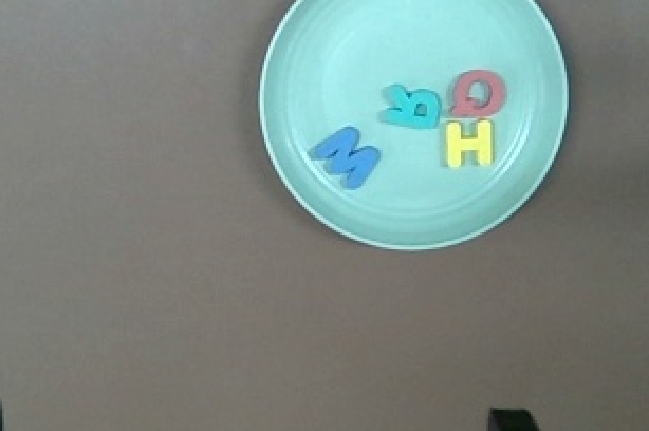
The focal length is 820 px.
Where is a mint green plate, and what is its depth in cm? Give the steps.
Position in the image: (402, 15)
Edges: (261, 98), (567, 98)
Size in pixels = 567 - 261 = 306 px
True size: about 19.8 cm
Depth = focal length * true size / size in pixels = 820 * 19.8 / 306 = 53.1 cm
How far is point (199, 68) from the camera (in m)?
0.563
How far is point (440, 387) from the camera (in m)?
0.596
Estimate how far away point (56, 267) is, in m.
0.595
